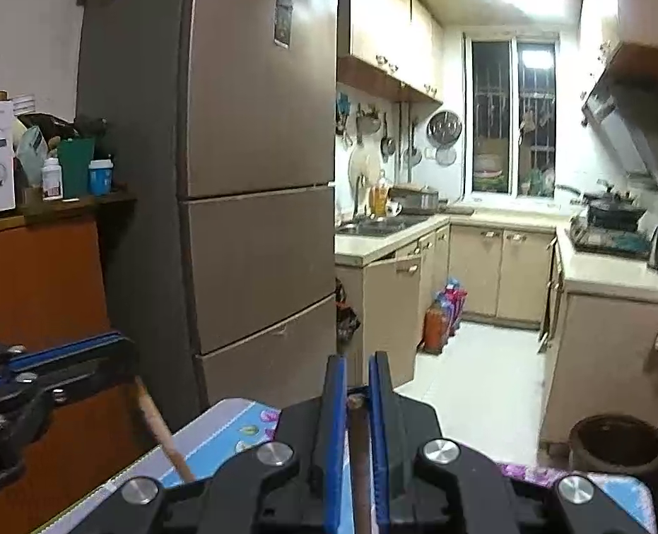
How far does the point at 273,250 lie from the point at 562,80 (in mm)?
2979

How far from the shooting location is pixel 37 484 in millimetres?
779

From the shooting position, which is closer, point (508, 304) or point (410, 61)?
point (410, 61)

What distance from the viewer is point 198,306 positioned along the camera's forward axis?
0.915m

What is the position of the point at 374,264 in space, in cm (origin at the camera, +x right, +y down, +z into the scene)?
(18.9, -1.0, 180.9)

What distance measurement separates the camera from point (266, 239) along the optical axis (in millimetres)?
1076

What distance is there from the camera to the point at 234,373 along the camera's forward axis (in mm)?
1024

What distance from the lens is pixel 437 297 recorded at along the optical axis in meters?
2.784

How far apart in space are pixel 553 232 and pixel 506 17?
5.469 feet

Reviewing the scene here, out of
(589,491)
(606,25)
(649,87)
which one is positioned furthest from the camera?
(649,87)

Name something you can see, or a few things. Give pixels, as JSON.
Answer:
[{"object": "slender brown wooden chopstick", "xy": [361, 505]}]

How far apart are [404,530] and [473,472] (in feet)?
0.054

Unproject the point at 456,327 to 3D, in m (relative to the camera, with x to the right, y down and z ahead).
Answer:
(0.894, 0.428, 2.955)

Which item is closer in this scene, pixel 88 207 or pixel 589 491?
pixel 589 491

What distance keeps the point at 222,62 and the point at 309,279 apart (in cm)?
64.5

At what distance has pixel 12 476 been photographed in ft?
0.277

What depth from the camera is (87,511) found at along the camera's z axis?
476 millimetres

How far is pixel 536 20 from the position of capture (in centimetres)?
260.0
